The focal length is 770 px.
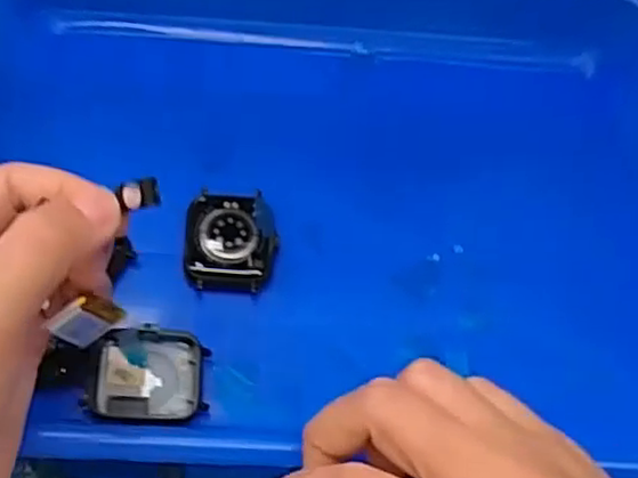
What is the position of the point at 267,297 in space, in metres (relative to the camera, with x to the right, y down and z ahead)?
(-0.022, 0.024, 0.318)

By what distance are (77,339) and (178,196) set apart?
0.365ft

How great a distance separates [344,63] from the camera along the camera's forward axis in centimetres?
39.8

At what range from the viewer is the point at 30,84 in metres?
0.32

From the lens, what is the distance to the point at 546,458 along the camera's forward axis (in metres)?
0.23

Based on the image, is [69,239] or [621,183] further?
[621,183]

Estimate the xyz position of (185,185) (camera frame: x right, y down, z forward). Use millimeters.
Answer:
(-60, -24, 340)

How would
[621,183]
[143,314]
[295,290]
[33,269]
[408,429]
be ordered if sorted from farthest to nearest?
[621,183] → [295,290] → [143,314] → [408,429] → [33,269]

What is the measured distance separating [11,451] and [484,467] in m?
0.14

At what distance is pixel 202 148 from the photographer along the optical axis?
352mm

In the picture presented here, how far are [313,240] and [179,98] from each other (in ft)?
0.30

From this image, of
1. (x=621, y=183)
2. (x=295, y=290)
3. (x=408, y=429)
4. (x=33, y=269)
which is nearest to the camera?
(x=33, y=269)

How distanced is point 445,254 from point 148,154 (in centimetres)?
13.6

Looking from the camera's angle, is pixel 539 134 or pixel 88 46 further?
pixel 539 134

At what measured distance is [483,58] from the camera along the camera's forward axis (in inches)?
15.98

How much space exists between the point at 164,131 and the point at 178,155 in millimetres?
13

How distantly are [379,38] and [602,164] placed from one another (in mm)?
127

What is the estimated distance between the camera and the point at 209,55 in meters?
0.38

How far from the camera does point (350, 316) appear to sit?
1.052 ft

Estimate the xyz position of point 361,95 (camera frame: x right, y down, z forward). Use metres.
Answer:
(0.018, -0.069, 0.390)

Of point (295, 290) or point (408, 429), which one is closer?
point (408, 429)

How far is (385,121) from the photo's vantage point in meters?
0.39

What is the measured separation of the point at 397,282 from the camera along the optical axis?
0.33 meters
